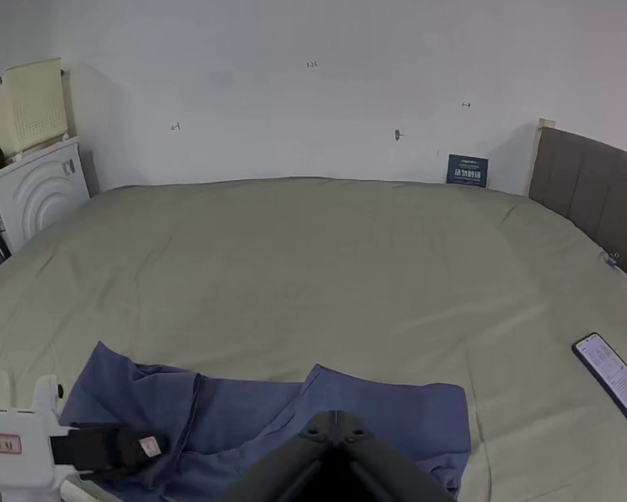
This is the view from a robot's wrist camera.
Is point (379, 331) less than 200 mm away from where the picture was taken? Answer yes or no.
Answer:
No.
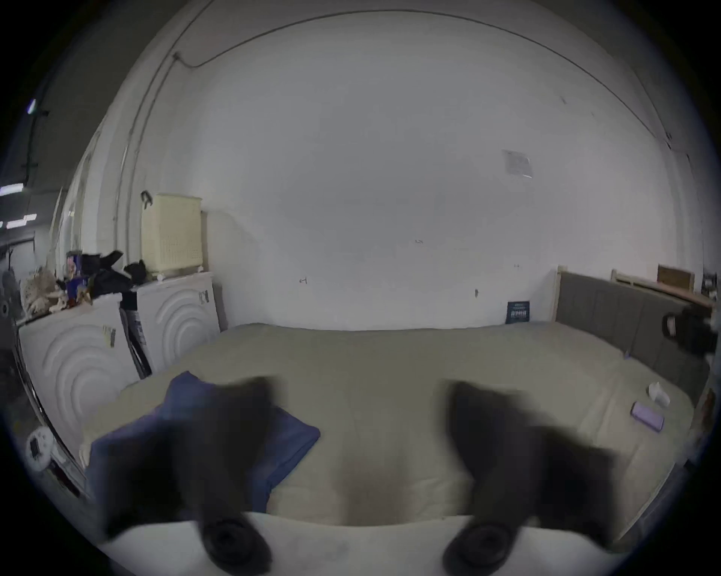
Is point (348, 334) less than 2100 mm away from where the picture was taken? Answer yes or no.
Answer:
Yes.
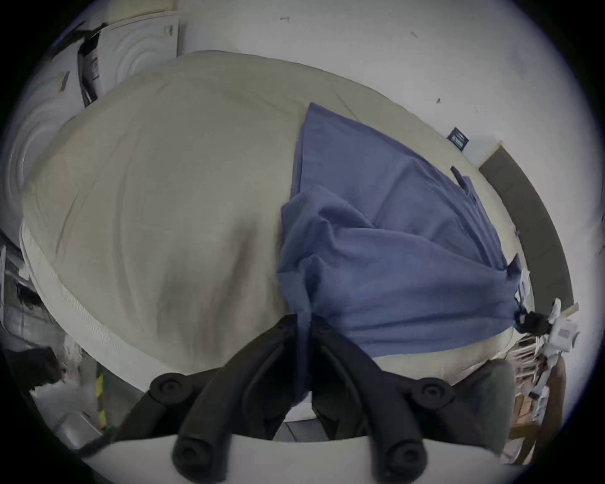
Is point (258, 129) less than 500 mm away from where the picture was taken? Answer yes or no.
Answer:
Yes.
